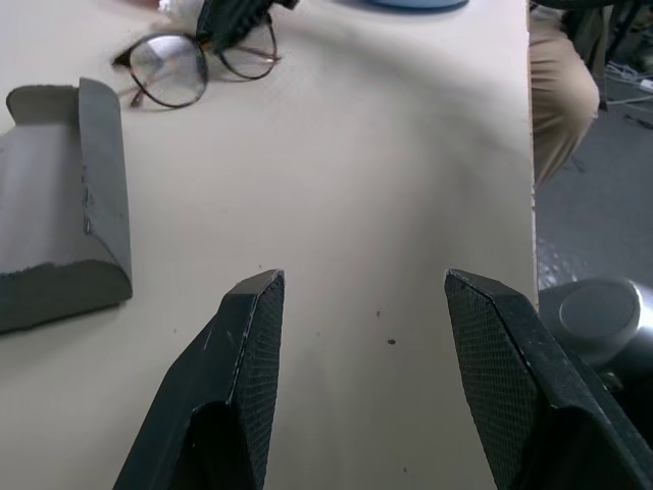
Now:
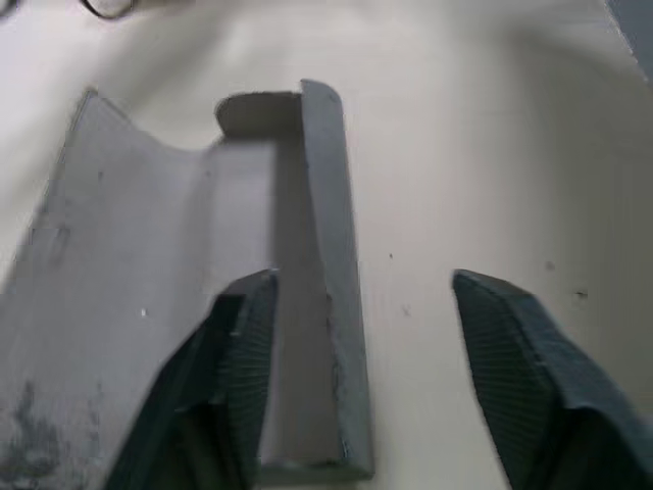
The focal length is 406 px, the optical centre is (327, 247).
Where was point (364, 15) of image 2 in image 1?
[342, 95]
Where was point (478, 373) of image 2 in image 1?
on the gripper
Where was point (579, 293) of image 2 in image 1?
[392, 340]
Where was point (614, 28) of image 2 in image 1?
[528, 163]
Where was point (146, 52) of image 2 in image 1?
[164, 70]
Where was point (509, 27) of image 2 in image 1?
[448, 137]
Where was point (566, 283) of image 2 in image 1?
[382, 331]
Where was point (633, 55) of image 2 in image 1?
[531, 186]
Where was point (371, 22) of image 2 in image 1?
[345, 102]
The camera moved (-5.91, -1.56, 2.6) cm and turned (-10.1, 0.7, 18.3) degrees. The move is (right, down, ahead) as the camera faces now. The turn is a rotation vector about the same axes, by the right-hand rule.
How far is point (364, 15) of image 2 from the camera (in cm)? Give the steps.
In image 1: (342, 95)
Lens distortion: small
Without the rotation = (342, 95) rotated by (10.1, -0.7, -18.3) degrees = (273, 12)
Shift in x = 273 − 364 = -91 px
Pixels from centre = 273 − 327 = -54 px
Depth = (focal length × move right − pixels from centre × move ahead) / shift = (406 × (-5.91) − (-54) × 2.6) / (-91) = (-2399.46 − (-140.4)) / (-91) = -2259.06 / (-91) = 24.8 cm
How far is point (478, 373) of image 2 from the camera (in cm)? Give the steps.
In image 1: it moves with the camera, so can't triangulate
Depth by eye ≈ 8.7 cm
